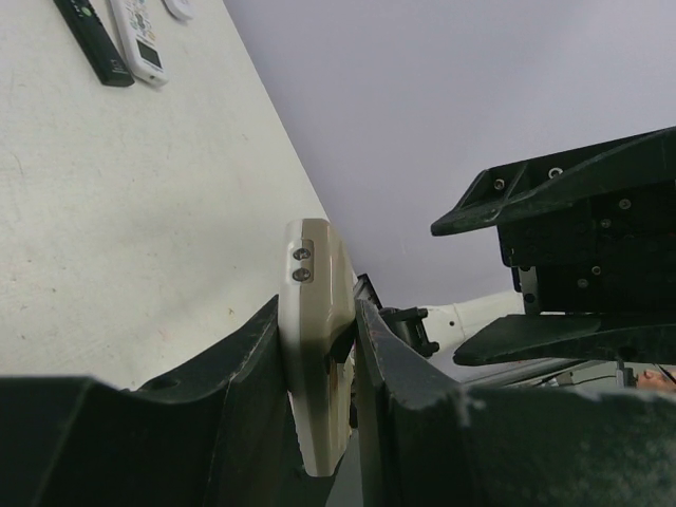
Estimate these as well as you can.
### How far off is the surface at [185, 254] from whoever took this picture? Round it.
0.42m

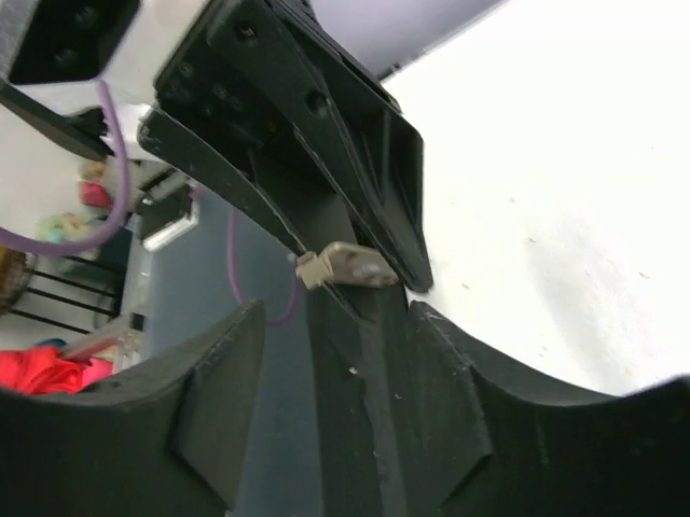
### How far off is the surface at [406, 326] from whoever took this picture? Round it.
0.46m

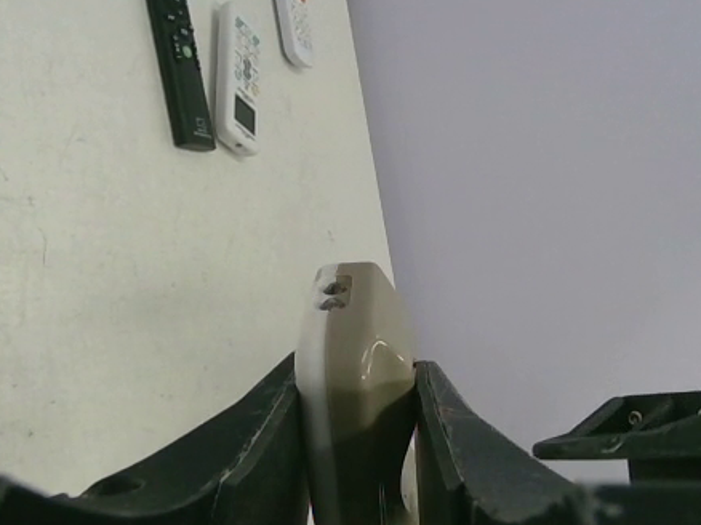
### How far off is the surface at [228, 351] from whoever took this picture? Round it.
0.48m

